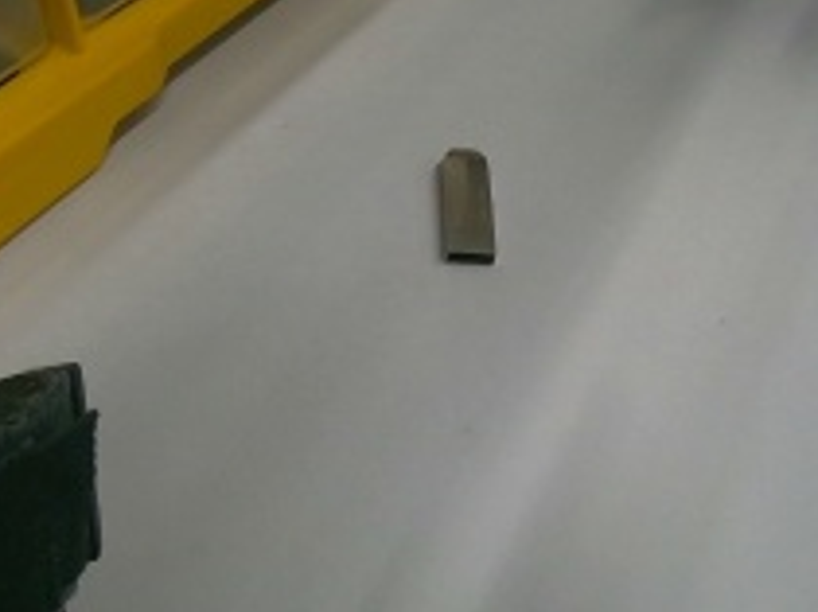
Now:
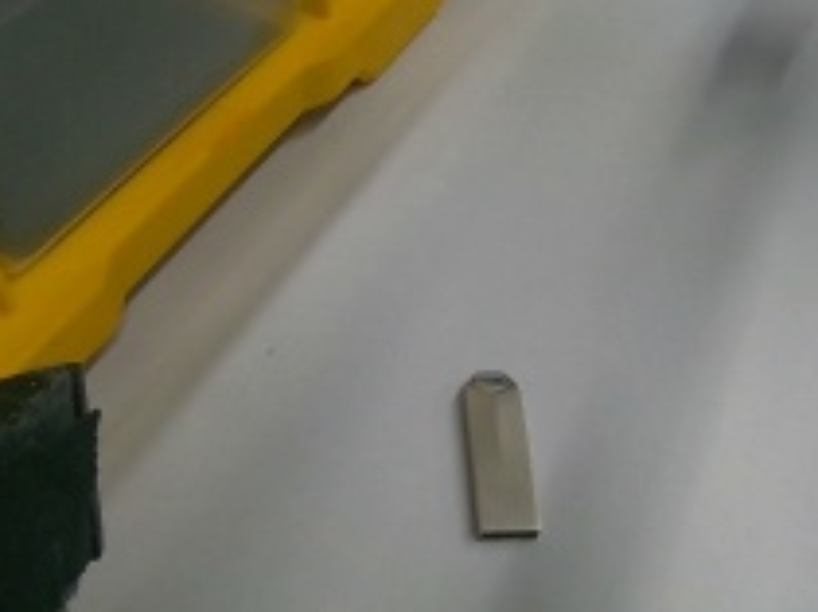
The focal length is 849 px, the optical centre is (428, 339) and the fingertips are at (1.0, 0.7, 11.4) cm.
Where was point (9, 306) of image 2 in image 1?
[79, 48]
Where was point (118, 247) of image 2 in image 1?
[168, 18]
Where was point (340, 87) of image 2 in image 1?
out of view
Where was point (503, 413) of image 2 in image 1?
[473, 178]
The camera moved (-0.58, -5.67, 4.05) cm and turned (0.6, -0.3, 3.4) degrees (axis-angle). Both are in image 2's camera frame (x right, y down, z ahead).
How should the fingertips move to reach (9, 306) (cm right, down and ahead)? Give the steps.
Same point in image 1: (79, 48)
Lens distortion: small
Without the rotation = (79, 48) rotated by (-0.6, 0.3, -3.4) degrees = (69, 79)
Parallax in y = 79 - 306 = -227 px
Pixels from centre = 79 - 339 = -260 px
Depth = (focal length · move down - pixels from centre · move ahead) / parallax = (849 · (-5.67) - (-260) · 4.05) / (-227) = (-4813.83 - (-1053)) / (-227) = -3760.83 / (-227) = 16.6 cm
Right of the camera = (x - centre x) · depth / focal length = (9 - 428) · 16.6 / 849 = -8.2 cm
Down from the camera = (y - centre y) · depth / focal length = (306 - 339) · 16.6 / 849 = -0.6 cm
Offset = (right, down, depth) - fingertips = (-8.2, -0.6, 16.6) - (1.0, 0.7, 11.4) = (-9.2, -1.3, 5.2) cm
Between the fingers? no
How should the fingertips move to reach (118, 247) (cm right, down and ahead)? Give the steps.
Same point in image 1: (168, 18)
Lens distortion: small
Without the rotation = (168, 18) rotated by (-0.6, 0.3, -3.4) degrees = (156, 44)
Parallax in y = 44 - 247 = -203 px
Pixels from centre = 44 - 339 = -295 px
Depth = (focal length · move down - pixels from centre · move ahead) / parallax = (849 · (-5.67) - (-295) · 4.05) / (-203) = (-4813.83 - (-1194.75)) / (-203) = -3619.08 / (-203) = 17.8 cm
Right of the camera = (x - centre x) · depth / focal length = (118 - 428) · 17.8 / 849 = -6.5 cm
Down from the camera = (y - centre y) · depth / focal length = (247 - 339) · 17.8 / 849 = -1.9 cm
Offset = (right, down, depth) - fingertips = (-6.5, -1.9, 17.8) - (1.0, 0.7, 11.4) = (-7.5, -2.6, 6.4) cm
Between the fingers? no
